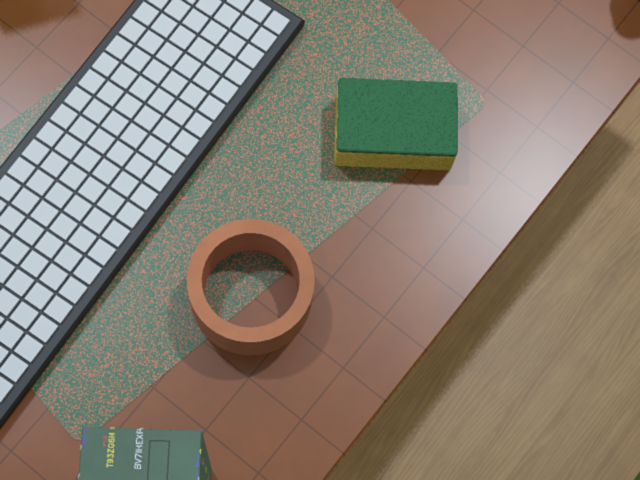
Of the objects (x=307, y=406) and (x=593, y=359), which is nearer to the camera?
(x=307, y=406)

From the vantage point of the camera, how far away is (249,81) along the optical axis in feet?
3.666

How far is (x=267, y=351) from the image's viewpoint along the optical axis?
1.059 m

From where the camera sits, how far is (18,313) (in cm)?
104.8

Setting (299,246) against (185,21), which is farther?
(185,21)

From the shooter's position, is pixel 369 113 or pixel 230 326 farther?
pixel 369 113

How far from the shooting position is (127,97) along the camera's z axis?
1.105m

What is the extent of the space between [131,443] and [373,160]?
0.362m

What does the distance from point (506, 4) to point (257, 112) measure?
9.47 inches

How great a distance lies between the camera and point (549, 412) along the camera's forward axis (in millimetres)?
1742

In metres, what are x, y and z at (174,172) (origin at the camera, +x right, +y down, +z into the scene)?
(-0.119, -0.055, 1.089)

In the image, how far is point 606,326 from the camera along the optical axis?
5.838 ft

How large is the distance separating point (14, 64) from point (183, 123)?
6.19 inches

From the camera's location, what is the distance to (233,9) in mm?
1133

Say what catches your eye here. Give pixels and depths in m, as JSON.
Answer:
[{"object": "sponge", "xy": [396, 124], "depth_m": 1.085}]

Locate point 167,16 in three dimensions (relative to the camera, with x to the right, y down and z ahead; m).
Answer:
(-0.129, -0.190, 1.132)

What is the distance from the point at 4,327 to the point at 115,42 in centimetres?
25.7

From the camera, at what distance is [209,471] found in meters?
0.981
